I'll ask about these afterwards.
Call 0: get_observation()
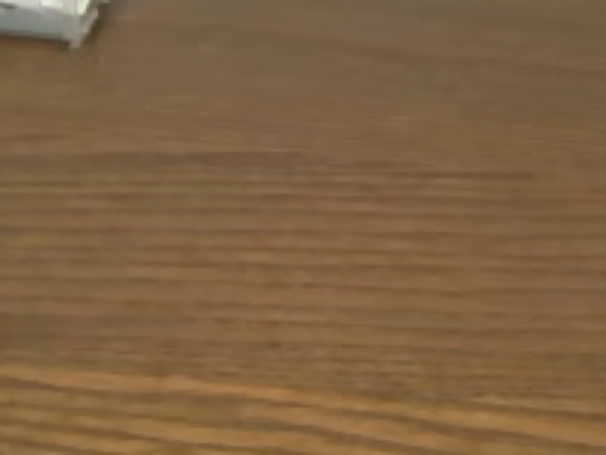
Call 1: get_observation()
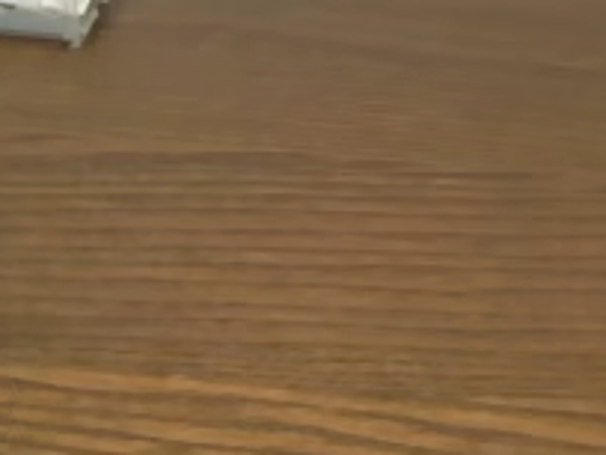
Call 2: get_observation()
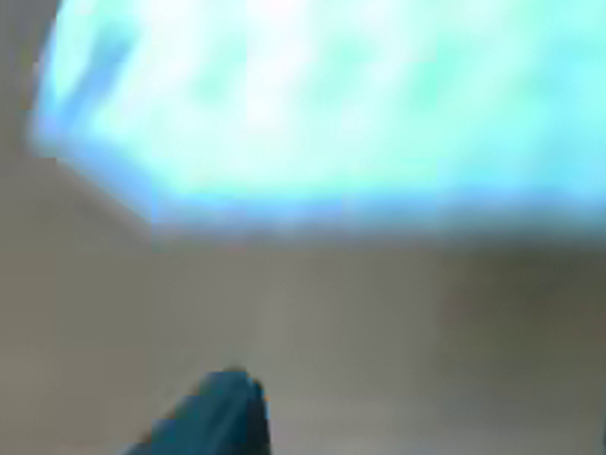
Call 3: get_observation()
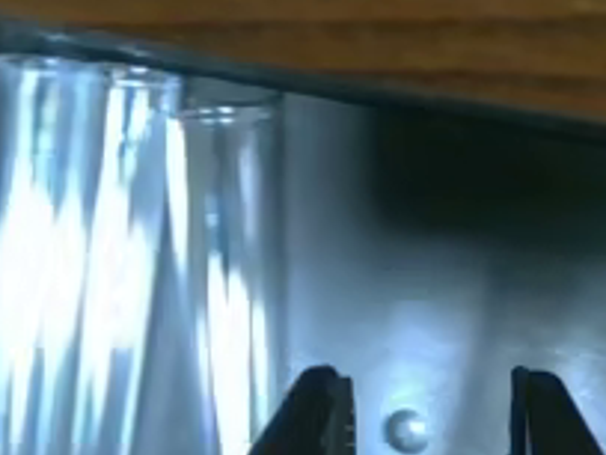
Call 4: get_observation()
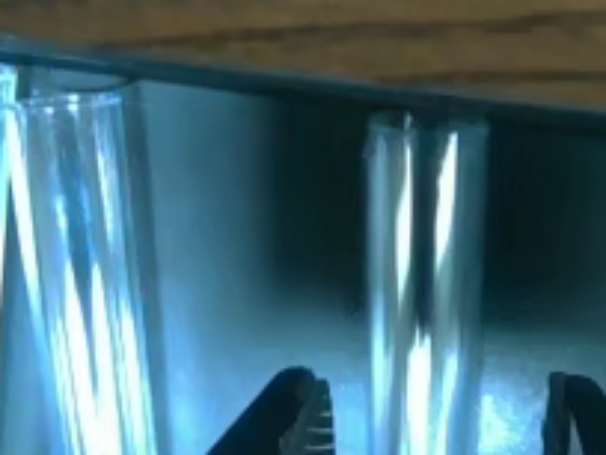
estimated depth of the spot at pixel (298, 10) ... 144 mm
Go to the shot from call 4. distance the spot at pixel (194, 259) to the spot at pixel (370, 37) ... 45 mm
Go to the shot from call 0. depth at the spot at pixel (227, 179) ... 398 mm
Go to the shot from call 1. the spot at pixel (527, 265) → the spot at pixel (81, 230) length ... 165 mm
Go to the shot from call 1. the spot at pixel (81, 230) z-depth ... 373 mm
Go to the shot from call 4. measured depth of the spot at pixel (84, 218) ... 159 mm
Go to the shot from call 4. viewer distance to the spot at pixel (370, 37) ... 142 mm
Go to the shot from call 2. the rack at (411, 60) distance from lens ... 247 mm
